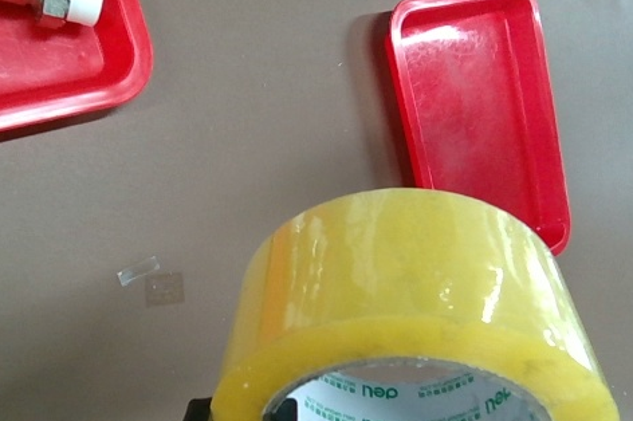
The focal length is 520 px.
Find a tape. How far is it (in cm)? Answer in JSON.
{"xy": [409, 313], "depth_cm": 11.5}
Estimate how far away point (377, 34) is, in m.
0.500
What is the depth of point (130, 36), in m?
0.342
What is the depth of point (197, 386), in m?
0.405
